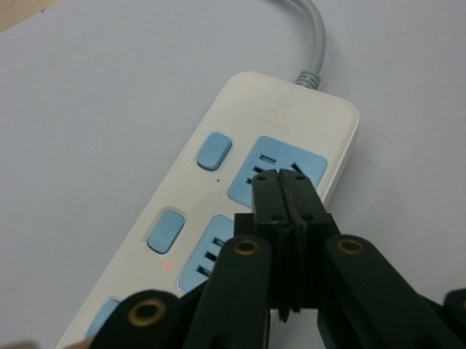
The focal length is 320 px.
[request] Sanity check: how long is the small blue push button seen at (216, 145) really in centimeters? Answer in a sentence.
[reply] I'd say 1.9 centimeters.
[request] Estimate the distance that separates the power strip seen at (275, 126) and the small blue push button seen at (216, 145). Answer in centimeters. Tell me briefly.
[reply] 2.9 centimeters
